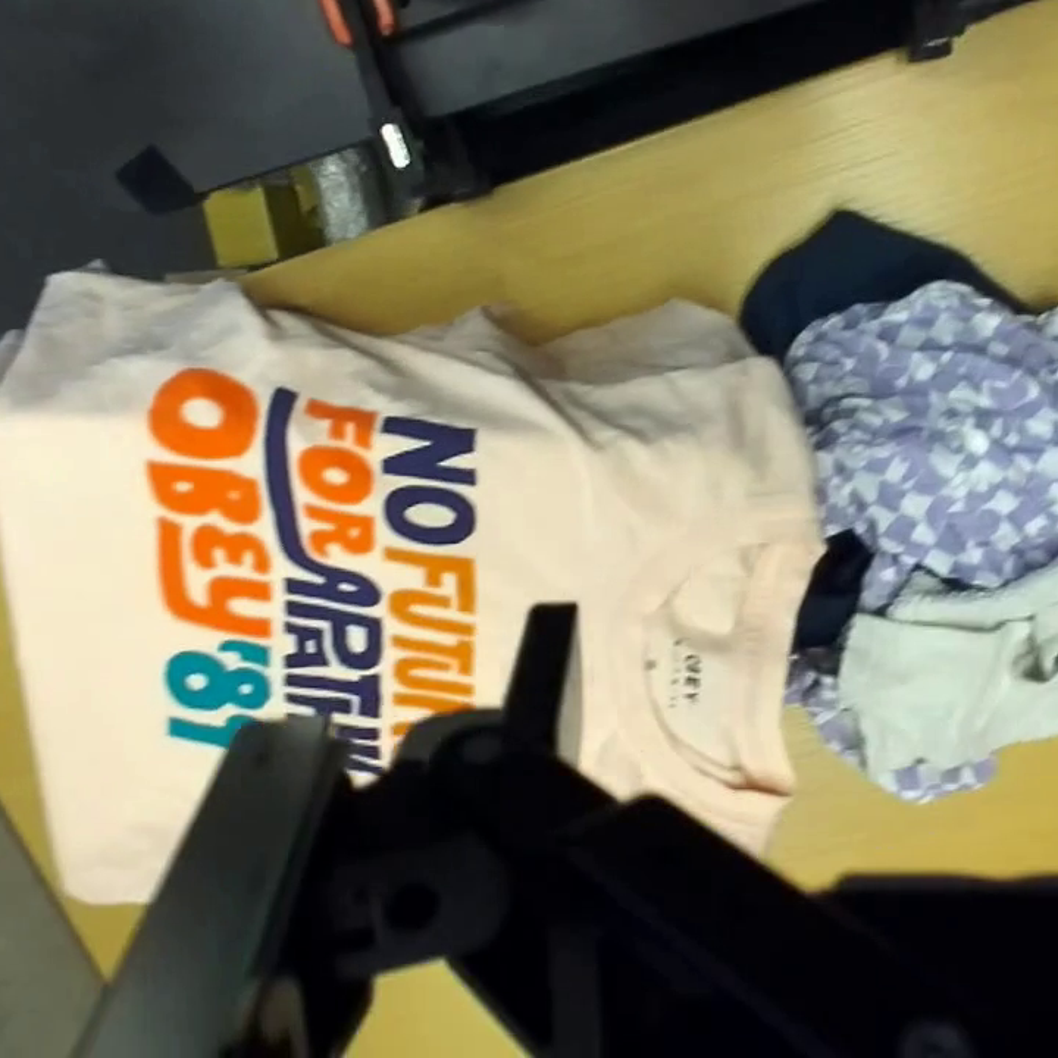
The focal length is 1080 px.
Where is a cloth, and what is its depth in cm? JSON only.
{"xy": [299, 497], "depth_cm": 50.7}
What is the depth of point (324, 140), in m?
0.515
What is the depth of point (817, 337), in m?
0.585
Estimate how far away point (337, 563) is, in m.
0.520
